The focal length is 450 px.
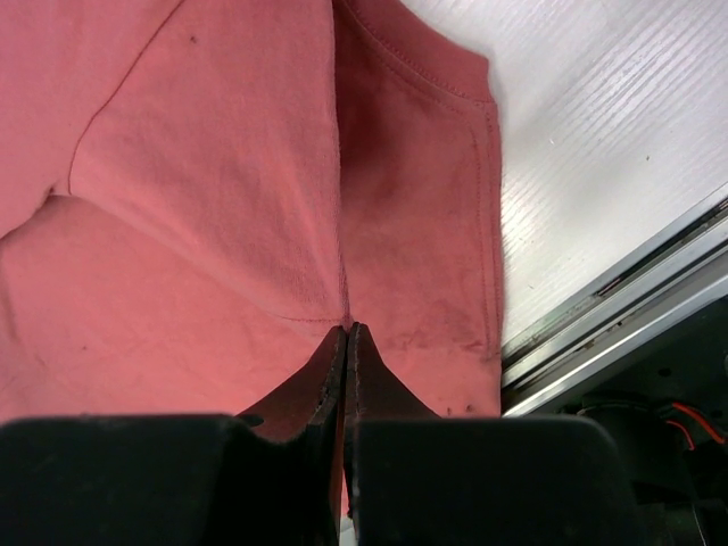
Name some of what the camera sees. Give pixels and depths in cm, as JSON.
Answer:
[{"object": "rail", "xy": [638, 295], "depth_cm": 25.0}, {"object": "brick-red tee", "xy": [205, 171], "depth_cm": 24.8}]

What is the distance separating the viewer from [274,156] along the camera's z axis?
0.23m

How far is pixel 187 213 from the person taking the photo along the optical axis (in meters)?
0.26

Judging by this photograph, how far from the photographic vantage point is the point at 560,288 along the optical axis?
24.5 cm

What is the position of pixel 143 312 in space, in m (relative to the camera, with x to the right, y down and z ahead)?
(-0.170, 0.027, 0.342)

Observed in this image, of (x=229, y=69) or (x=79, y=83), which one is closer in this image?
(x=229, y=69)

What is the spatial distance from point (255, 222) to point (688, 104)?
20.9 cm

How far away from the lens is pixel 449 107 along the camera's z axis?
8.19 inches

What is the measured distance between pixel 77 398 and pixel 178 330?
0.17 m

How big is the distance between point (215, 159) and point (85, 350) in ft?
0.81

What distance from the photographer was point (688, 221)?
0.21 meters

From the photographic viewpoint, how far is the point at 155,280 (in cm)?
32.2

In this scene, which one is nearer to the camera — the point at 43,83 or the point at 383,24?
the point at 383,24

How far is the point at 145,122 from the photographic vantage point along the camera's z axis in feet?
0.81

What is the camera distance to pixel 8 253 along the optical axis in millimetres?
345

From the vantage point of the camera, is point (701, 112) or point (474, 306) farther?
point (474, 306)

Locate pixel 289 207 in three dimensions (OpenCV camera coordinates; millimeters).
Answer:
(-39, -35, 232)

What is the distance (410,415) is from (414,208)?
175mm
